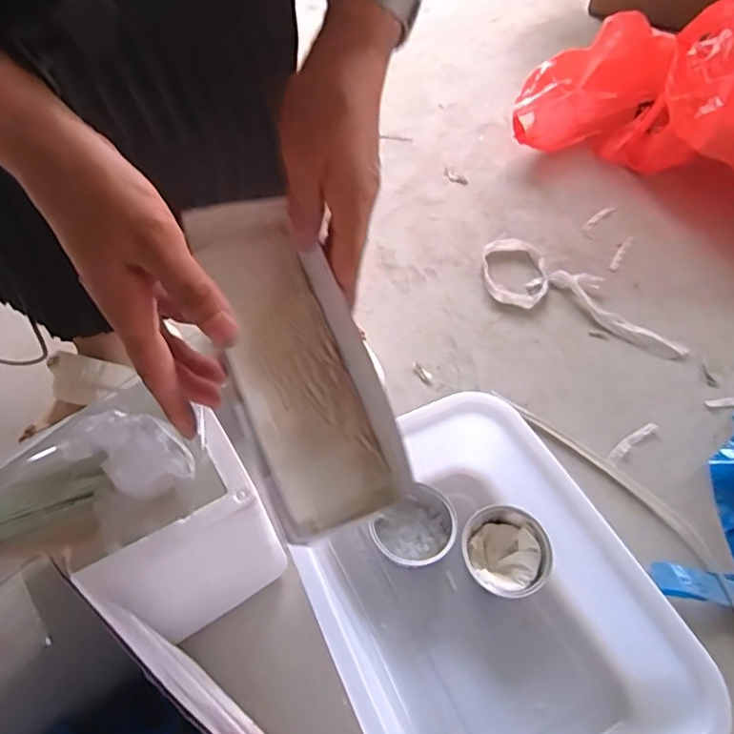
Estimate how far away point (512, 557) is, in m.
0.512
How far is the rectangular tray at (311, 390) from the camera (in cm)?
36.7
